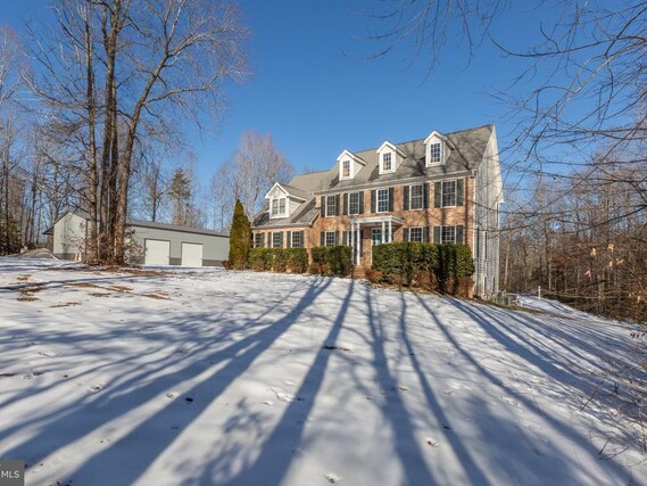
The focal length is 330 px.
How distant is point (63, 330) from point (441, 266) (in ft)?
37.3

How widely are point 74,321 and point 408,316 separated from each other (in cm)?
543

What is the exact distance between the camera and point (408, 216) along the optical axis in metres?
17.1

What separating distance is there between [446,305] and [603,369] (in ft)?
13.1

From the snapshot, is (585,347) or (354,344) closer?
(354,344)

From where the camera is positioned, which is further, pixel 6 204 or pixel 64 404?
pixel 6 204

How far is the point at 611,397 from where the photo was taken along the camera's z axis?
3.74 metres

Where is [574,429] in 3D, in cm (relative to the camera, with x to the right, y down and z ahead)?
(203, 151, 279)

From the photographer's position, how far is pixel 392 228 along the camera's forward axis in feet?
57.4

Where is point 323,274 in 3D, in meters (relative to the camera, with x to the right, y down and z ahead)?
(-0.01, 1.46, 15.34)

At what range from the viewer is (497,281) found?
18806 millimetres

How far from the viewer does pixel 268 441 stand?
1.97m

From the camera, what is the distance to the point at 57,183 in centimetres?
1070

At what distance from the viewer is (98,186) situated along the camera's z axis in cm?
1118

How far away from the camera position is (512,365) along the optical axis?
14.4 ft

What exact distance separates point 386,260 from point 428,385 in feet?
30.3

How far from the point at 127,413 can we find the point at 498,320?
7863 mm

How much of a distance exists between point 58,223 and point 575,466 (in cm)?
3116

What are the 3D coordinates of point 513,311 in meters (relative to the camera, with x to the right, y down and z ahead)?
(5.96, 2.14, 10.78)

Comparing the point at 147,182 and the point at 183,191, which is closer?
the point at 147,182

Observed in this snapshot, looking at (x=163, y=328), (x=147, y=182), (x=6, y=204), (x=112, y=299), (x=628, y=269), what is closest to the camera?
(x=628, y=269)

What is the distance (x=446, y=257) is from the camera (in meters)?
12.4

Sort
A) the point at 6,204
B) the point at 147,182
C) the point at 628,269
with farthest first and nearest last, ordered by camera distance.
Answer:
the point at 147,182, the point at 6,204, the point at 628,269
